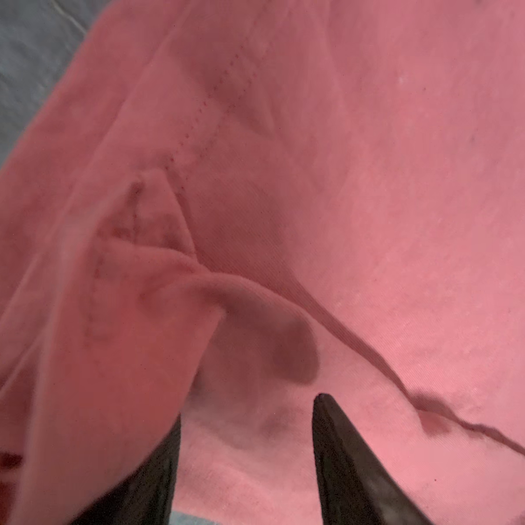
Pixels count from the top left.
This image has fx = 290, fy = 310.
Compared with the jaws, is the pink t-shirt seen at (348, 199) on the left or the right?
right
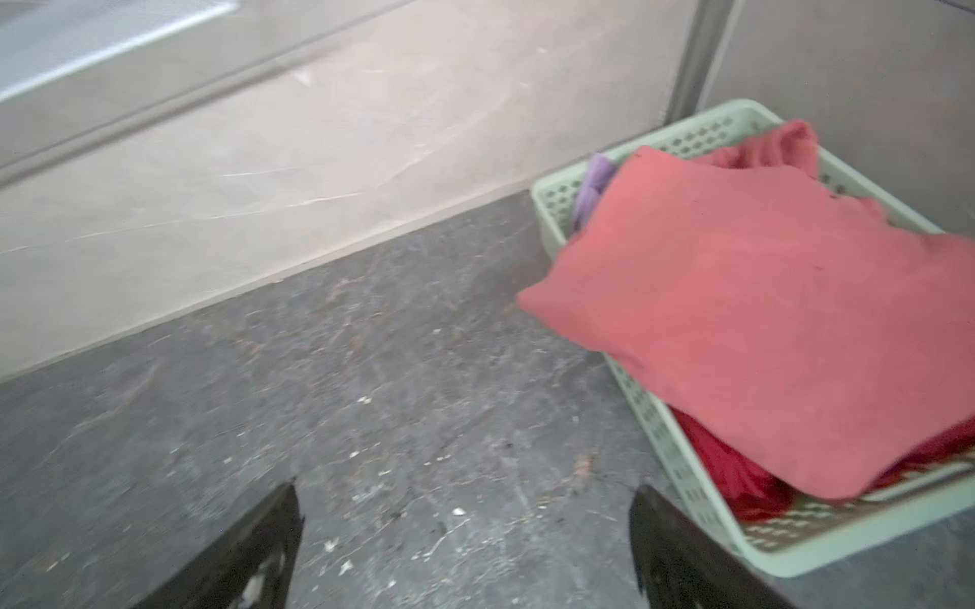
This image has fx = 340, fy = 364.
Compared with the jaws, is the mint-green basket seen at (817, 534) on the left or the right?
right
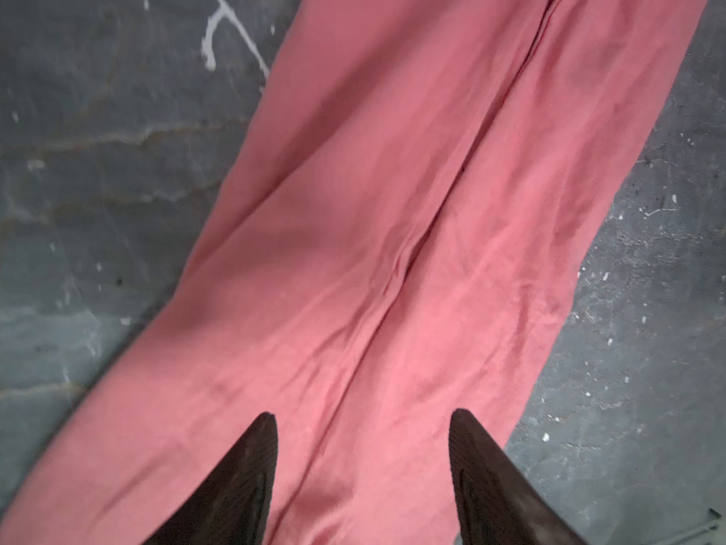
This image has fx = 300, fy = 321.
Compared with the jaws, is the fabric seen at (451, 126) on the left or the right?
right
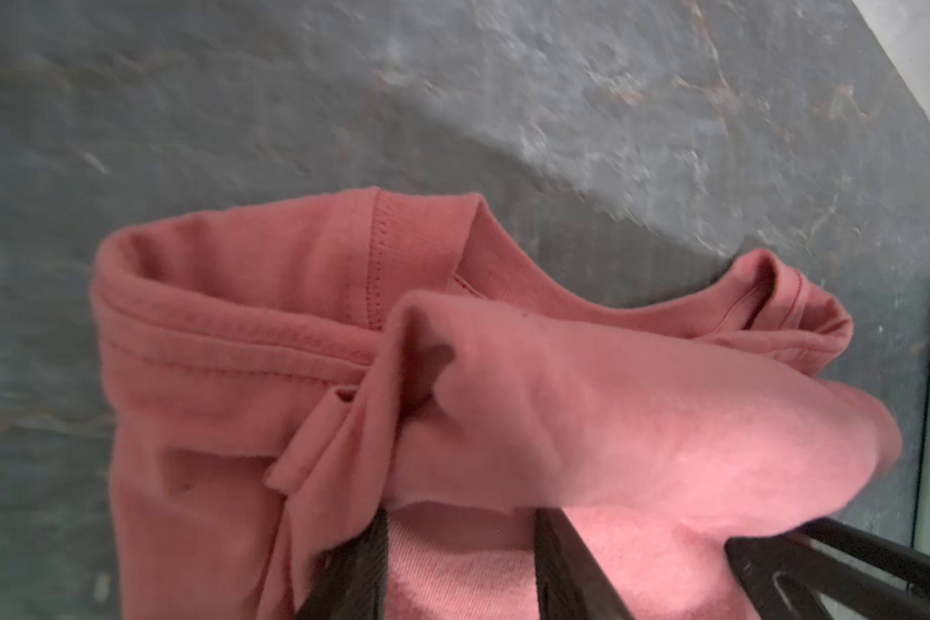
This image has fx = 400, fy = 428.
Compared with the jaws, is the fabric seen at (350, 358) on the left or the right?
left
